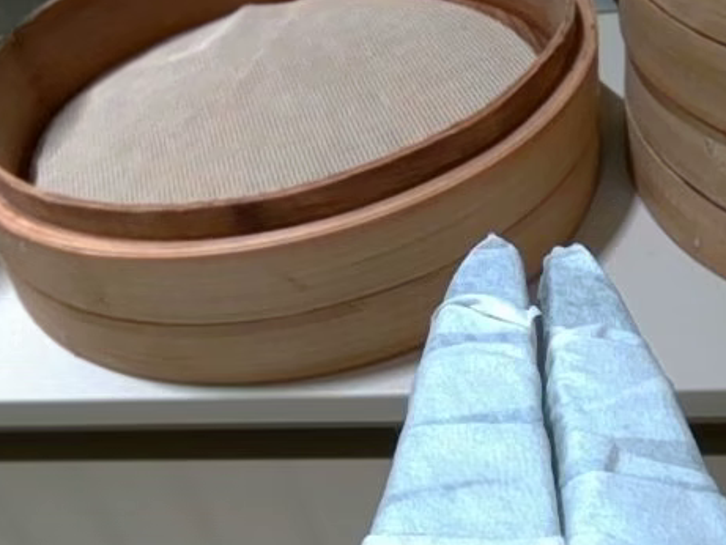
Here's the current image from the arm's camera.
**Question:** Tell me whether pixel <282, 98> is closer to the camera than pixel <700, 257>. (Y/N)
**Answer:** N

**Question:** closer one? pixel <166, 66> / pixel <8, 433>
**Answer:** Pixel <8, 433>

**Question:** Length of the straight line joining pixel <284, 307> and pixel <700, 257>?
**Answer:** 15.9 cm

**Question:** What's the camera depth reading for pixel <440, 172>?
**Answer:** 36.4 cm

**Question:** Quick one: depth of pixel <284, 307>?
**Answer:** 37.2 cm

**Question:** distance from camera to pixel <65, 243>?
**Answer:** 37.7 cm

